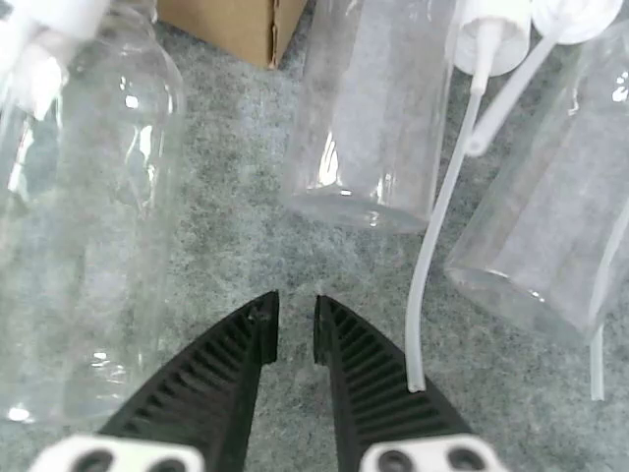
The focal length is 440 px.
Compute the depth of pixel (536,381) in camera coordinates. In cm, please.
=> 14.8cm.
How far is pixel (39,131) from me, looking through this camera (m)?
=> 0.141m.
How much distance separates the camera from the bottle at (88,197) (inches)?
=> 5.5in.
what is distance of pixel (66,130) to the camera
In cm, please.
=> 14.1cm.
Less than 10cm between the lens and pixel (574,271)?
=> No.
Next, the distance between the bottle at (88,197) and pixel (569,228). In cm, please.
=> 15.8cm.
